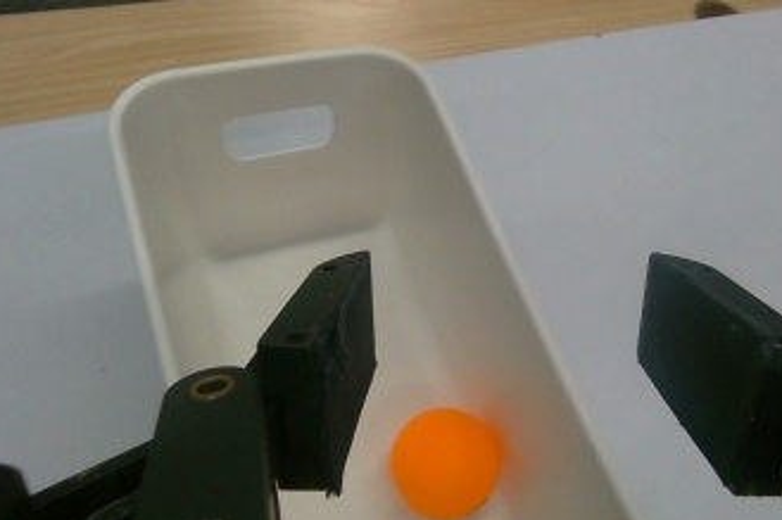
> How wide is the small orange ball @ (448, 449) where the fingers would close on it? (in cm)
~4.3 centimeters
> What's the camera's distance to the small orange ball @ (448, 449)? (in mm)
~205 millimeters
